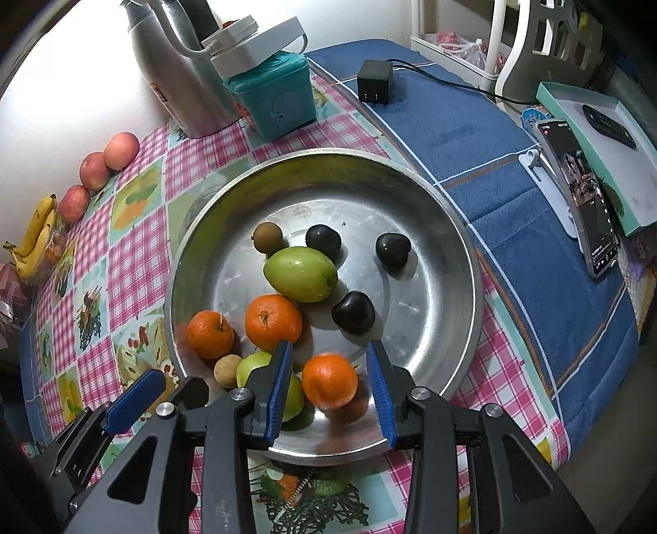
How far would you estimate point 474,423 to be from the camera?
6.5 cm

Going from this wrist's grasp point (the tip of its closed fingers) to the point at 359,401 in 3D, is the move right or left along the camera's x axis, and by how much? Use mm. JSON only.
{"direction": "right", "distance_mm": 21}

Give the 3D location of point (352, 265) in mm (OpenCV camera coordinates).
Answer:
(19, -13, 192)

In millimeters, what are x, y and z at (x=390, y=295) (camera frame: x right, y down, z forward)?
(46, 9, 180)

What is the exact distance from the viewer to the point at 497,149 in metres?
0.21

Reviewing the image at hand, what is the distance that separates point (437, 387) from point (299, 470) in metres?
0.12

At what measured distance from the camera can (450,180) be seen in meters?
0.20

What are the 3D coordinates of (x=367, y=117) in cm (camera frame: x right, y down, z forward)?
(4.6, -18.9, 24.2)

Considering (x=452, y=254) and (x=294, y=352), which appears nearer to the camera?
(x=452, y=254)

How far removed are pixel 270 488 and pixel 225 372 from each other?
99 mm

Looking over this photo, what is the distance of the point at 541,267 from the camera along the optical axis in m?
0.16

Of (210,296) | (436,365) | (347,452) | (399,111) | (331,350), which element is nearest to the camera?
(347,452)

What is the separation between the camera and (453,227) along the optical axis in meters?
0.15

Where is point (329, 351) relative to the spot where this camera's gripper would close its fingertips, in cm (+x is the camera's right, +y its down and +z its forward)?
(0.1, 1.3, 4.6)

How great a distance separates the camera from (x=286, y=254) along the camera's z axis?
164mm

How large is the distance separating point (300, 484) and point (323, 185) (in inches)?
9.47

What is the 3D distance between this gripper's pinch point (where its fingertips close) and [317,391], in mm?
28

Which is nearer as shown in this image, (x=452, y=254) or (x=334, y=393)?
(x=334, y=393)

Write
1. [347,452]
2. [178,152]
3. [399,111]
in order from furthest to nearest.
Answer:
[178,152], [399,111], [347,452]

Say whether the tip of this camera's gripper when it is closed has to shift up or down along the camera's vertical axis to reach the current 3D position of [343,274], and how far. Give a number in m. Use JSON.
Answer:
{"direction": "up", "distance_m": 0.042}

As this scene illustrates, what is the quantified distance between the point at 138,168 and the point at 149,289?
0.24 m

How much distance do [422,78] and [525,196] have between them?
0.23m

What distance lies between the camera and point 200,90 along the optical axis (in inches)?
8.57

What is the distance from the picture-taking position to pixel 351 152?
0.18 m

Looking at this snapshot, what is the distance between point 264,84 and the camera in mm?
177

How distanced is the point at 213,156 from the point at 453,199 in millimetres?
273

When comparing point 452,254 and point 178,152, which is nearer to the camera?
point 452,254
